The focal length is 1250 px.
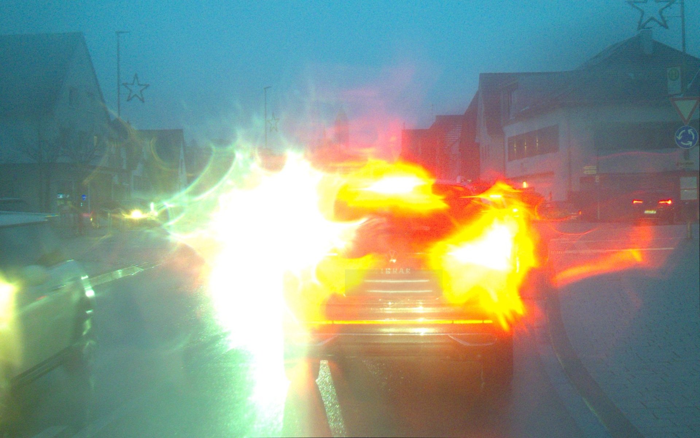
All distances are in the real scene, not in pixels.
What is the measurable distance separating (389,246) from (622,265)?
15.5 meters

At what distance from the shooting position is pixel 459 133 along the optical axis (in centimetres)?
917

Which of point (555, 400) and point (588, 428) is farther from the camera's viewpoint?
point (555, 400)

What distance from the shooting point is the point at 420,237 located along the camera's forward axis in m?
9.09

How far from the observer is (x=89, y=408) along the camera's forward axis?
9.19 meters

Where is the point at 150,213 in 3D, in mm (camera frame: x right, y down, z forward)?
(-9744, -40, 61544)

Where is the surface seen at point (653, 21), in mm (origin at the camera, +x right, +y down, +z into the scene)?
(7926, -4966, 32420)

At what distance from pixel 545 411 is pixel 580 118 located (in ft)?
232

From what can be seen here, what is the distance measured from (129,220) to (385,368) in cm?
4385

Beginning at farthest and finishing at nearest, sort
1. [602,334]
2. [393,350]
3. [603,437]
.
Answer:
[602,334] → [393,350] → [603,437]

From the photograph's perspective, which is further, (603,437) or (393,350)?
(393,350)

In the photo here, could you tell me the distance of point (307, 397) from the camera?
9.25 m

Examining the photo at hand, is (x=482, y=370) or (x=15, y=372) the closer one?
(x=15, y=372)

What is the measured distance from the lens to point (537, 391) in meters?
9.40

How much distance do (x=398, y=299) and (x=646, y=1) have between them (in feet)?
83.0

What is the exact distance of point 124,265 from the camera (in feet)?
77.1

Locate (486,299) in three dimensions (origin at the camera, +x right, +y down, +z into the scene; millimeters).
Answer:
(996, 607, 8985)

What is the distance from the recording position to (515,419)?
863 cm

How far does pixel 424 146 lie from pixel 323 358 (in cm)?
169

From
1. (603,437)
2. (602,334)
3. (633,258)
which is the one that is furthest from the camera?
(633,258)

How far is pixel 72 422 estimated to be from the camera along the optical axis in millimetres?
9496

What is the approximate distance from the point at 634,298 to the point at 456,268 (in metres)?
8.49

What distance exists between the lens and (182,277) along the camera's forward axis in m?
22.2
